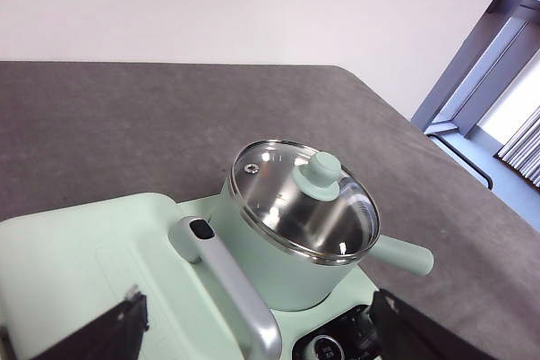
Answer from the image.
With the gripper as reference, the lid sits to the right.
